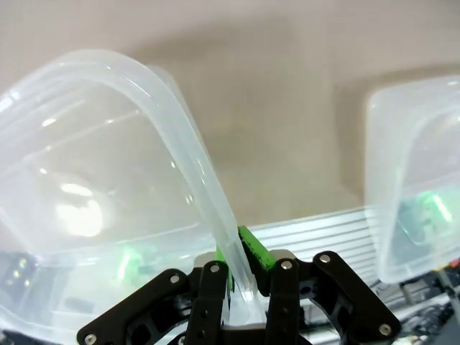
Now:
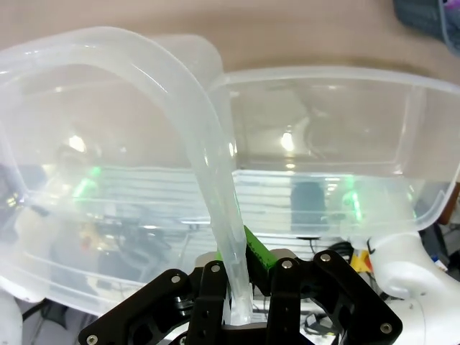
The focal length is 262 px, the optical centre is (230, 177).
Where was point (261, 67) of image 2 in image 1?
[409, 78]
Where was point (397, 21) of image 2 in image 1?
out of view
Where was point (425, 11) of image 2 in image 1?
out of view
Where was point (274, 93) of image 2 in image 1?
[418, 106]
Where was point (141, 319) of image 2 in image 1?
on the gripper
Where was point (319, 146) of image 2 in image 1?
[447, 157]
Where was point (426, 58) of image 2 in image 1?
out of view
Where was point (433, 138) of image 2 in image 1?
out of view
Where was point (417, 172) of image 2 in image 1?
out of view
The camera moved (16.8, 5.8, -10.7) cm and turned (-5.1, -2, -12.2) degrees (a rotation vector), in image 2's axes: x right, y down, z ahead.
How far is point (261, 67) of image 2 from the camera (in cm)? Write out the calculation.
Match in image 1: (409, 78)
Lens distortion: too large to triangulate
Depth by eye: about 30.1 cm
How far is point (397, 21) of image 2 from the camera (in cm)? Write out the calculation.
Match in image 1: out of view, so can't triangulate
Depth by eye: about 22.9 cm
